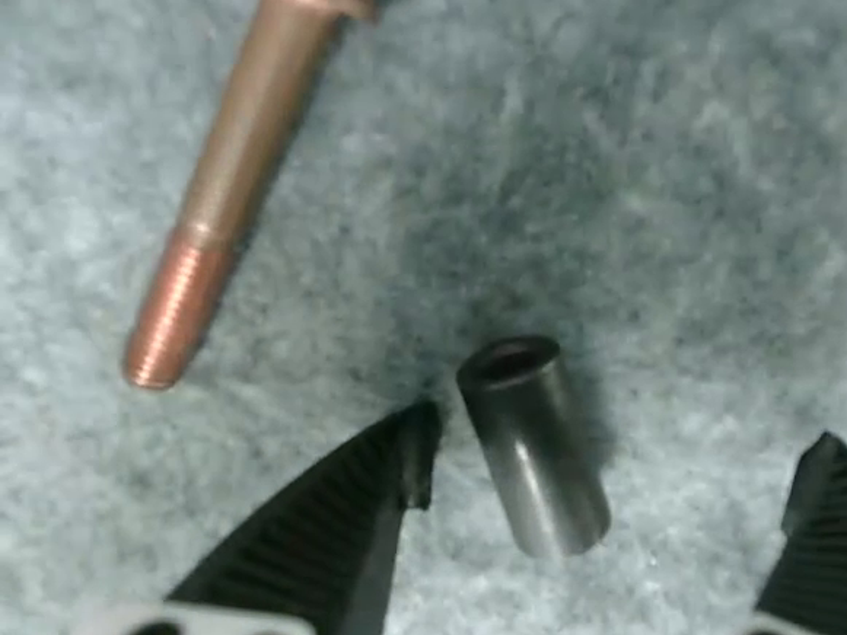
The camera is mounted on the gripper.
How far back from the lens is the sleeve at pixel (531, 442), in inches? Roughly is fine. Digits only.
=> 4
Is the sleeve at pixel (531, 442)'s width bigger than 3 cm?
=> no
